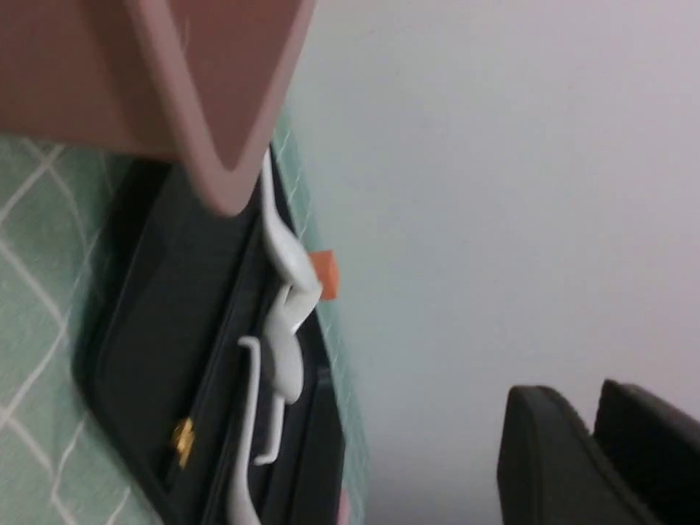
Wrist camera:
What's the camera depth reading for point (18, 426) (cm)? 23.1
From the camera's point of view, is point (84, 473) or point (531, 285) farther away? point (531, 285)
how far away is point (364, 214) from the camera in this shot
Measure in cm. 68.7
From the camera, how far is point (127, 502) (cm)? 30.4
What's the depth to point (435, 359) (cm)? 79.2
How far from the camera would you say point (413, 445) is (cm)? 90.2
